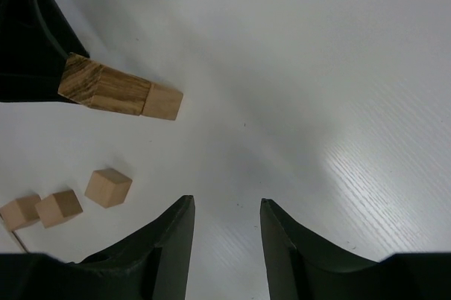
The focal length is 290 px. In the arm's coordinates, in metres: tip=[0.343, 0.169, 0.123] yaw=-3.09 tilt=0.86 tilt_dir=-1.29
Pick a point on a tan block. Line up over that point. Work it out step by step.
Tan block: pixel (60, 207)
Spot straight below the gripper: (263, 181)
Gap right in the picture ≈ -0.218 m
Gap up in the picture ≈ -0.029 m
Picture right, in the arm's axes = (cos(yaw), sin(yaw)) = (cos(-3.09), sin(-3.09)) = (-0.999, -0.052)
Picture up, in the arm's axes = (-sin(yaw), cos(yaw)) = (0.052, -0.999)
Move = gap right × picture right + gap up × picture up = -0.218 × (-0.999, -0.052) + (-0.029) × (0.052, -0.999) = (0.216, 0.040) m
Target = tip + move = (0.343, 0.169) + (0.216, 0.040) = (0.559, 0.209) m
Distance to move = √(0.216² + 0.040²) = 0.220 m
Lined up already (within 0.02 m)? 0.220 ≥ 0.02, so no
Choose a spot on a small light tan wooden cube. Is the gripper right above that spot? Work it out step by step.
Small light tan wooden cube: pixel (108, 187)
Spot straight below the gripper: (263, 181)
Gap right in the picture ≈ -0.153 m
Gap up in the picture ≈ -0.005 m
Picture right, in the arm's axes = (cos(yaw), sin(yaw)) = (cos(-3.09), sin(-3.09)) = (-0.999, -0.052)
Picture up, in the arm's axes = (-sin(yaw), cos(yaw)) = (0.052, -0.999)
Move = gap right × picture right + gap up × picture up = -0.153 × (-0.999, -0.052) + (-0.005) × (0.052, -0.999) = (0.153, 0.013) m
Target = tip + move = (0.343, 0.169) + (0.153, 0.013) = (0.496, 0.182) m
Distance to move = √(0.153² + 0.013²) = 0.154 m
Lined up (within 0.02 m)? 0.154 ≥ 0.02, so no
